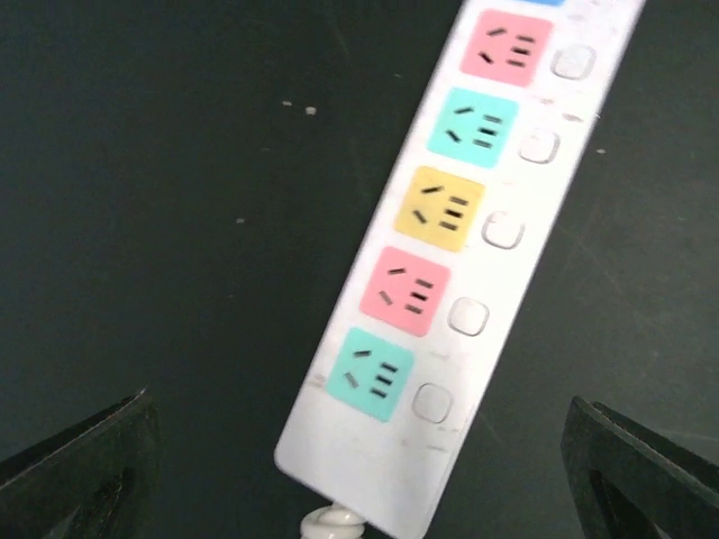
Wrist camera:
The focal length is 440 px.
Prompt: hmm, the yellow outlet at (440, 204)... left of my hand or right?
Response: right

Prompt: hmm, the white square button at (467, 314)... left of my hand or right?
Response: right

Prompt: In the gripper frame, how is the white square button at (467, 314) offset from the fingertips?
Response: 4.6 cm right; 3.1 cm down; 9.8 cm forward

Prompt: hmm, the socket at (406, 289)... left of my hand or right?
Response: right

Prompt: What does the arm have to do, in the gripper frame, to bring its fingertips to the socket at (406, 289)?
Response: 1.9 cm right; 2.5 cm down; 11.1 cm forward

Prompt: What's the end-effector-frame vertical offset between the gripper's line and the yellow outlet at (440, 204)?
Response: 1.0 cm up

